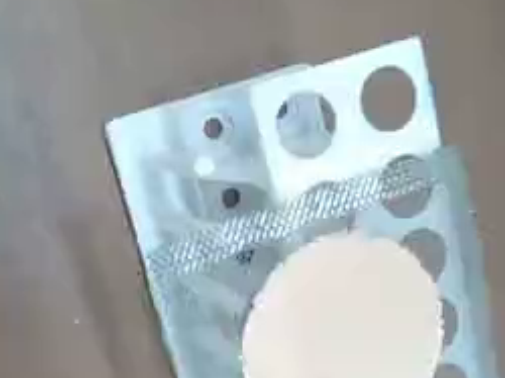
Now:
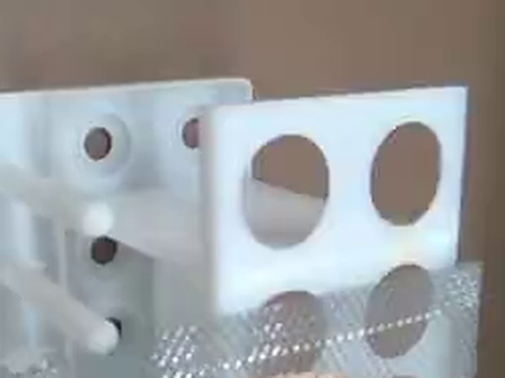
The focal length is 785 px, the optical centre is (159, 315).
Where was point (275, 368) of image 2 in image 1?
[322, 230]
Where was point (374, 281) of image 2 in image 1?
[381, 169]
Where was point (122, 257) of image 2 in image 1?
[243, 200]
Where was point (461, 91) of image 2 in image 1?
[419, 38]
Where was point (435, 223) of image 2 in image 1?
[419, 126]
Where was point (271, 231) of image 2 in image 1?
[302, 149]
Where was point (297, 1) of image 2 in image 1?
[337, 0]
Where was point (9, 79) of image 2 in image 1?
[149, 100]
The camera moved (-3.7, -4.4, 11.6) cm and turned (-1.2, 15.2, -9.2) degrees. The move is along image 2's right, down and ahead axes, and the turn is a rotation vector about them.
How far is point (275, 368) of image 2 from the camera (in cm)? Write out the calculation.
Match in image 1: (322, 230)
Lens distortion: small
With the camera's turn undone = (322, 230) rotated by (1.2, -15.2, 9.2) degrees = (125, 225)
Parallax in x = 125 - 275 = -150 px
Pixels from centre = 125 - 159 = -34 px
Depth = (focal length * move right - pixels from centre * move ahead) / parallax = (785 * (-3.7) - (-34) * 11.6) / (-150) = (-2904.5 - (-394.4)) / (-150) = -2510.1 / (-150) = 16.7 cm
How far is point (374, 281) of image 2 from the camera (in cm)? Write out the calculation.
Match in image 1: (381, 169)
Lens distortion: small
With the camera's turn undone = (381, 169) rotated by (1.2, -15.2, 9.2) degrees = (189, 178)
Parallax in x = 189 - 374 = -185 px
Pixels from centre = 189 - 159 = 30 px
Depth = (focal length * move right - pixels from centre * move ahead) / parallax = (785 * (-3.7) - 30 * 11.6) / (-185) = (-2904.5 - 348) / (-185) = -3252.5 / (-185) = 17.6 cm
